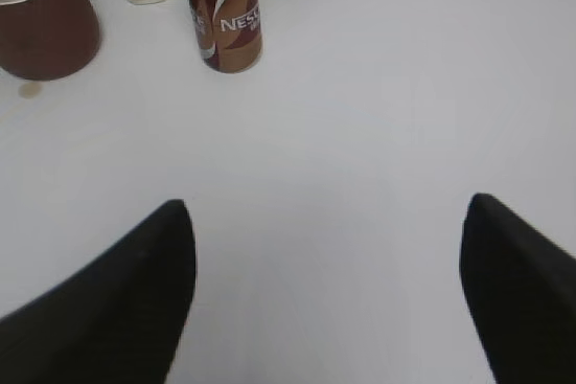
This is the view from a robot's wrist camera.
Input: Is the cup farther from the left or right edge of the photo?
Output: right
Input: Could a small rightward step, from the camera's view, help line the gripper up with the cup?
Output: no
